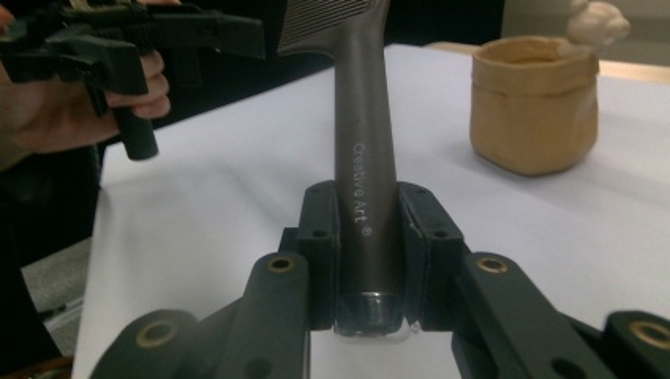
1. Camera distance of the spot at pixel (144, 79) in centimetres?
Around 15.8 cm.
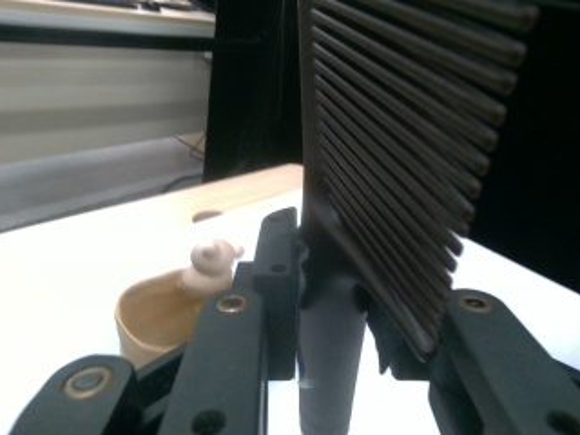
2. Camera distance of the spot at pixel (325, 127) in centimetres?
Around 8.3 cm.
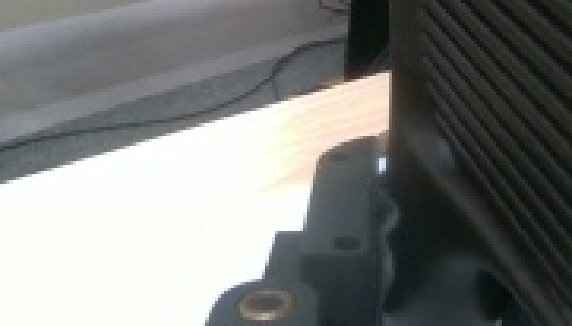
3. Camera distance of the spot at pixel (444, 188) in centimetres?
Around 8.0 cm.
